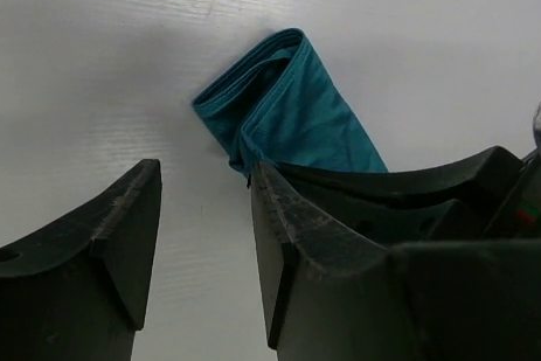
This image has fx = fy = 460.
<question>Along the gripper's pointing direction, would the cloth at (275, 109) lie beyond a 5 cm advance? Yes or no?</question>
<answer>Yes</answer>
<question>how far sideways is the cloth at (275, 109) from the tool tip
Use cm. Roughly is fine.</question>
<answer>Laterally, the cloth at (275, 109) lies away from the gripper tips by 4 cm right.</answer>
